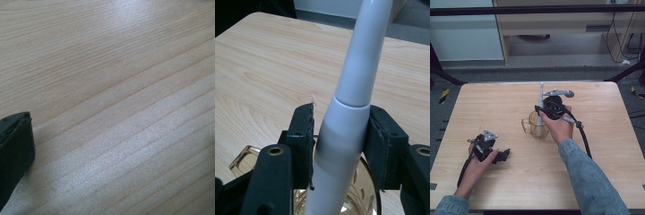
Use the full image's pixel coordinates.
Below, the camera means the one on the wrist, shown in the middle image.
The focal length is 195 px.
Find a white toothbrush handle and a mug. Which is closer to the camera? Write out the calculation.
White toothbrush handle: pixel (351, 103), depth: about 8.0 cm
Mug: pixel (249, 158), depth: about 23.5 cm
Depths: 8.0 < 23.5
Closer: white toothbrush handle
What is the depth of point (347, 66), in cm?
7.7
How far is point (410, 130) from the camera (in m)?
0.228
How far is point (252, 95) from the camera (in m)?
0.300
